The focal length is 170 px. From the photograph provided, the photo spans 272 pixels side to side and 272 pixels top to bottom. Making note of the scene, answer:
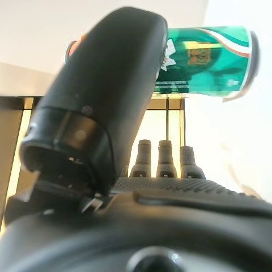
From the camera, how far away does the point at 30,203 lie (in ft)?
0.171

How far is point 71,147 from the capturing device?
1.77 inches

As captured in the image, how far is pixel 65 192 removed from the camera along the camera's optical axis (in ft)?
0.172

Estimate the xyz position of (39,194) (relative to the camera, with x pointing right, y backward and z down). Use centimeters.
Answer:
(-2.9, -5.2, 1.7)

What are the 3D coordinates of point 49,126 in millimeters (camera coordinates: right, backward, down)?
(-23, -47, -3)

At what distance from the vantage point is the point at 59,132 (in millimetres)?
46

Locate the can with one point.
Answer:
[209,60]

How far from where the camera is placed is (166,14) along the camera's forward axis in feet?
0.958

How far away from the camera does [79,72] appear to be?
0.053m

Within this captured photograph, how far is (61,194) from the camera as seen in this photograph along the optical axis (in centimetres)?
5.2

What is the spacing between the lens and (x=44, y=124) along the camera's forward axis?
4.7 cm
